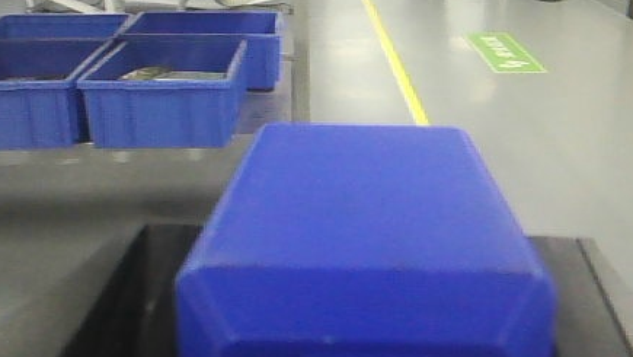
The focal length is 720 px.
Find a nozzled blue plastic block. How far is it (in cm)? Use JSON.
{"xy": [256, 24], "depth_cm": 227.9}
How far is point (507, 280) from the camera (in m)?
0.077
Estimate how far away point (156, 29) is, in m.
2.233
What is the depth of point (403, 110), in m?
3.023
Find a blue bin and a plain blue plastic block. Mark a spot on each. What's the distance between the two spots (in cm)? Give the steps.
Blue bin: pixel (133, 112), depth ~ 165.8 cm
Plain blue plastic block: pixel (365, 295), depth ~ 7.6 cm
Difference in the image plane ~ 49.8 cm
Depth difference = 165.8 - 7.6 = 158.2 cm
Straight-line distance = sqrt(difference in the image plane**2 + depth difference**2) = sqrt(49.8**2 + 158.2**2) = 165.9 cm
